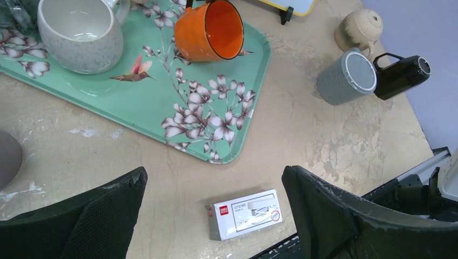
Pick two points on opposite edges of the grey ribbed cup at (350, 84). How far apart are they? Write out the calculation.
Actual span ≈ 9.2 cm
Opposite edges: (332, 63), (360, 96)
Apparent span = √((360 − 332)² + (96 − 63)²) = 43 px
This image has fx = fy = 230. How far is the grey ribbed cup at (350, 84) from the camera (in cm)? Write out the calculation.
Depth = focal length × actual span ÷ apparent span = 230 × 9.2 ÷ 43 = 49.2 cm
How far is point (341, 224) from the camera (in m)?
0.086
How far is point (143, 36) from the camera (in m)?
0.400
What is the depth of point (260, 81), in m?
0.460
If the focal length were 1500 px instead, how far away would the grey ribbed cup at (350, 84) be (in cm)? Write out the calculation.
Depth = focal length × actual span ÷ apparent span = 1500 × 9.2 ÷ 43 = 320.9 cm
